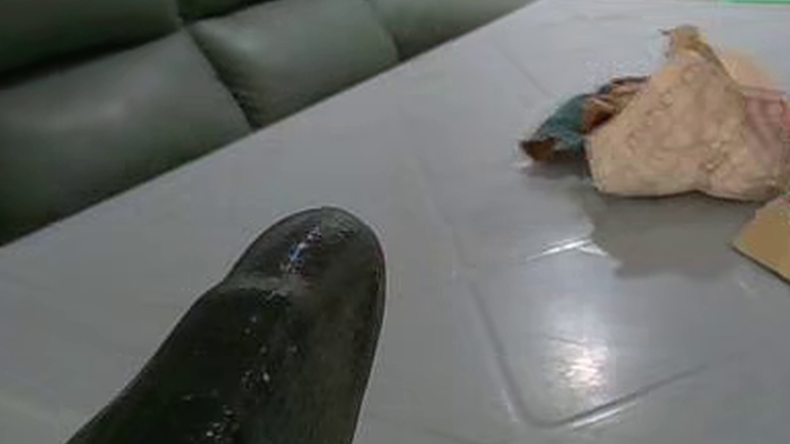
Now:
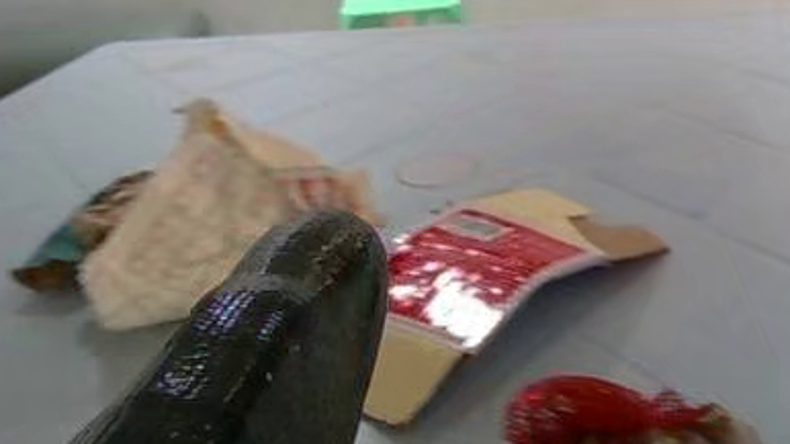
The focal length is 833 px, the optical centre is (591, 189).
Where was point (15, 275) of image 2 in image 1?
[522, 144]
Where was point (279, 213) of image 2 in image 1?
[739, 124]
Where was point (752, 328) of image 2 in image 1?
out of view
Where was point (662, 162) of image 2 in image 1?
out of view
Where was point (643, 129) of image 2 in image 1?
out of view
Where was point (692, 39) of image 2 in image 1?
out of view
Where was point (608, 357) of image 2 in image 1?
out of view
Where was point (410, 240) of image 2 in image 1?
out of view
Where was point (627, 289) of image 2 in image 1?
out of view
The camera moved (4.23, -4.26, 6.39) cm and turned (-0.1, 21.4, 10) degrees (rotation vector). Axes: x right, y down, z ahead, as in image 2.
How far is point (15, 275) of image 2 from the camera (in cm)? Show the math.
Same point in image 1: (522, 144)
Lens distortion: small
With the camera's turn undone = (522, 144) rotated by (0.1, -21.4, -10) degrees = (176, 181)
Parallax in x = 176 - 15 = 161 px
Pixels from centre = 176 - 591 = -415 px
Depth = (focal length * move right - pixels from centre * move ahead) / parallax = (833 * 4.23 - (-415) * 6.39) / 161 = (3523.59 - (-2651.85)) / 161 = 6175.44 / 161 = 38.4 cm
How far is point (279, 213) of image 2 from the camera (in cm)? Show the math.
Same point in image 1: (739, 124)
Lens distortion: small
With the camera's turn undone = (739, 124) rotated by (0.1, -21.4, -10) degrees = (412, 125)
Parallax in x = 412 - 279 = 133 px
Pixels from centre = 412 - 591 = -179 px
Depth = (focal length * move right - pixels from centre * move ahead) / parallax = (833 * 4.23 - (-179) * 6.39) / 133 = (3523.59 - (-1143.81)) / 133 = 4667.4 / 133 = 35.1 cm
